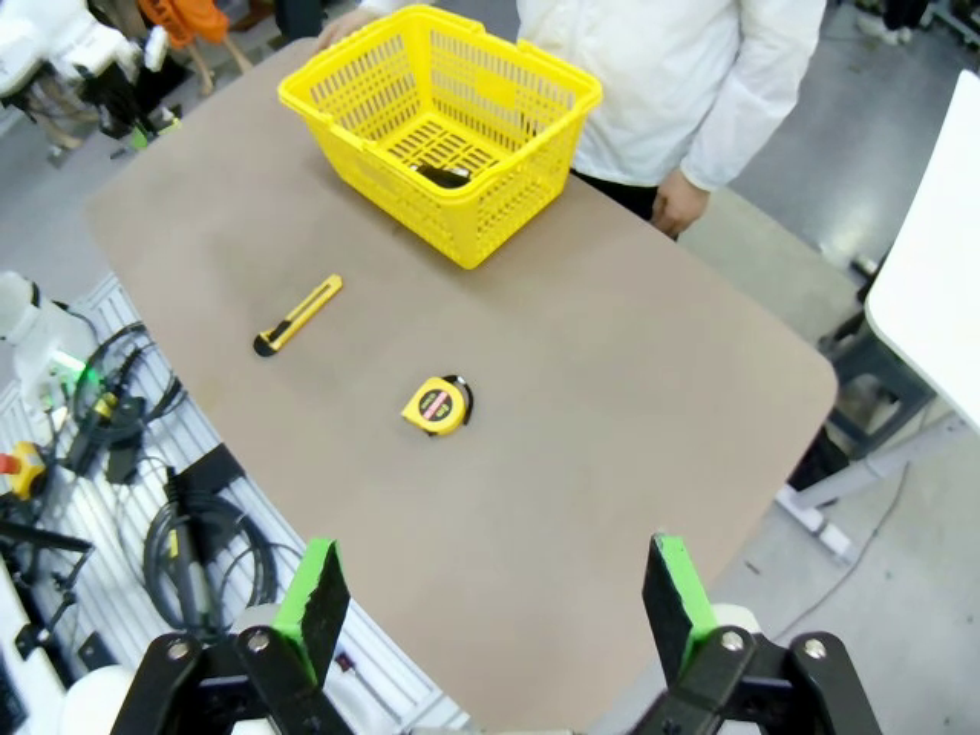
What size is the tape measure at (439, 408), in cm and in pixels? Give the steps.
Real size: about 7.3 cm
Opposite edges: (420, 428), (466, 383)
Size in pixels = sqrt((466 - 420)^2 + (428 - 383)^2) = 64 px
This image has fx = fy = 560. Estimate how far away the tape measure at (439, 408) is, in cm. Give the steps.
Distance = focal length * real size / size in pixels = 560 * 7.3 / 64 = 63.9 cm
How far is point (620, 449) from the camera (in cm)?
60.1
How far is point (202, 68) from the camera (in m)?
2.203
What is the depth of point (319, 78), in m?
0.644
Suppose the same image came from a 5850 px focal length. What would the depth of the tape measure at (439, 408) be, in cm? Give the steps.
Distance = focal length * real size / size in pixels = 5850 * 7.3 / 64 = 667.3 cm
